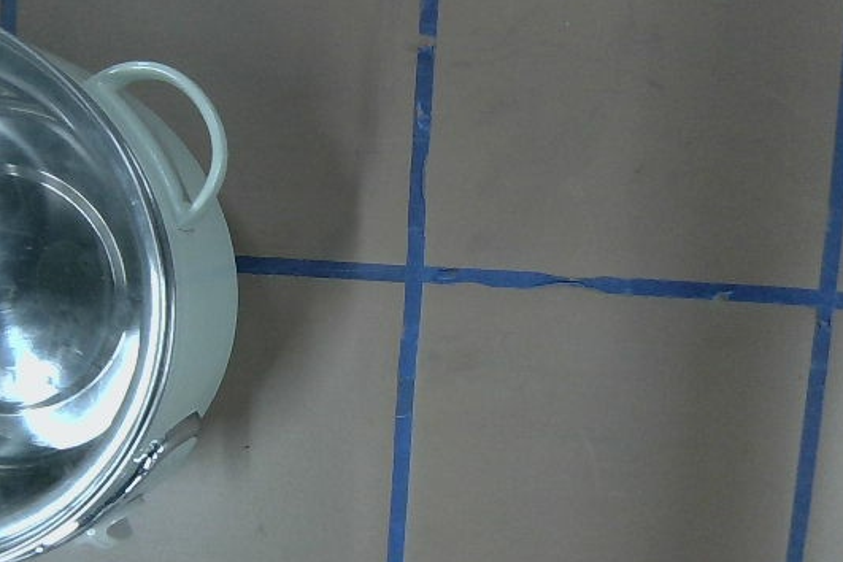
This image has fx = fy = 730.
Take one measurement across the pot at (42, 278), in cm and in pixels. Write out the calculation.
Physical size ~ 20.9 cm
Edges: (41, 54), (41, 551)
Size in the image = 551 - 54 = 497 px
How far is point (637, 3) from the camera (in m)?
0.408
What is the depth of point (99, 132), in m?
0.300
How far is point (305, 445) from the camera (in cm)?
43.9
